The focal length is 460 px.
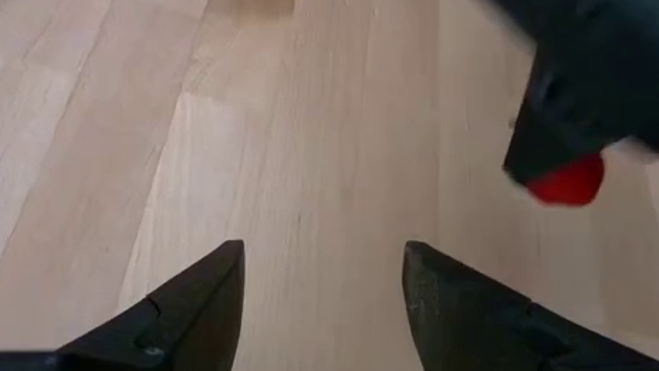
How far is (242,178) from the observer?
0.21m

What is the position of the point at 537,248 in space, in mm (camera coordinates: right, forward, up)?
(107, 250, -32)

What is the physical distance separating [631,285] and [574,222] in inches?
1.67

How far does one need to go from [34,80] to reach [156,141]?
0.06 metres

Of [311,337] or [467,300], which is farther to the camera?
[311,337]

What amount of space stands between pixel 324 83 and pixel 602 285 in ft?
0.59

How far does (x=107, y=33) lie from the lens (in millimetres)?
219

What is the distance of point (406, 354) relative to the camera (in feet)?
0.68

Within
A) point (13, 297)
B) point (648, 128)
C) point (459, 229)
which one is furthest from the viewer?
point (459, 229)

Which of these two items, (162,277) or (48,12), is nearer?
(162,277)

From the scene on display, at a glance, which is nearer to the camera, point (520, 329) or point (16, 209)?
point (520, 329)

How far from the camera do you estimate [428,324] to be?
9.2 cm

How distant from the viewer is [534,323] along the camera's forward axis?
0.07 m

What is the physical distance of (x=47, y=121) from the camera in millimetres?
193

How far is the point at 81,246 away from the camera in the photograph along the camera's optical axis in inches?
7.04

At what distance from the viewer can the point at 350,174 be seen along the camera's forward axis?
232mm

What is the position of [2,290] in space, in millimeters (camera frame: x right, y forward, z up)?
(-125, 164, -40)

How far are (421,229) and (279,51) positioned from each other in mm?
120

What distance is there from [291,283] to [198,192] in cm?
5.8

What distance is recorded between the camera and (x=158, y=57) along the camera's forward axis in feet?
0.73

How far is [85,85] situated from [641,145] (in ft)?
0.69

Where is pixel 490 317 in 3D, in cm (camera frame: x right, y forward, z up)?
(2.3, 6.9, -1.9)

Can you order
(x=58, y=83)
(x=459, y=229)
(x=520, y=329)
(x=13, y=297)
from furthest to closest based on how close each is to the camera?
(x=459, y=229), (x=58, y=83), (x=13, y=297), (x=520, y=329)
